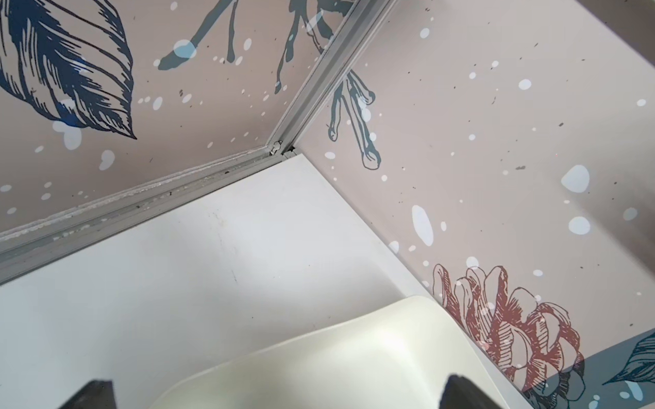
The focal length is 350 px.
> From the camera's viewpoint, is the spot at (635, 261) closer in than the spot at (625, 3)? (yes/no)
No.
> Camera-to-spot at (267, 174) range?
I'd say 50.5 cm.
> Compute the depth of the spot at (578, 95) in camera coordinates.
The camera is 48.0 cm from the spot at (578, 95).
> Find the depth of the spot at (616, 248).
About 51.7 cm.
